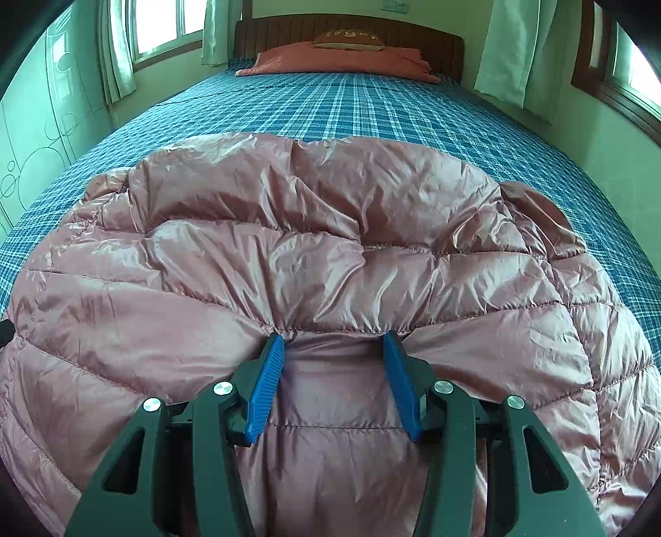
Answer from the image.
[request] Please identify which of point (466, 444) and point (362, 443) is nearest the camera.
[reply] Point (466, 444).
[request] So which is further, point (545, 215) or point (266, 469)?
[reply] Point (545, 215).
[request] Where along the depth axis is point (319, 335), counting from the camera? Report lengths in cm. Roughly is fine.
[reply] 12 cm.
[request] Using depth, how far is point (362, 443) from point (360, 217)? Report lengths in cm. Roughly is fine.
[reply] 13 cm.
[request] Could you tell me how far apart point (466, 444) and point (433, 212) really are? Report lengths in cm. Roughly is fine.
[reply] 14 cm.
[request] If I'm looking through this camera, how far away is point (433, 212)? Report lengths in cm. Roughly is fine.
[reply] 16 cm.
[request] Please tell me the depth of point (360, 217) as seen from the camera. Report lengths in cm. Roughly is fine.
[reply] 16 cm.
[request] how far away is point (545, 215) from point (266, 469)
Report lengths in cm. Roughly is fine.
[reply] 27 cm.
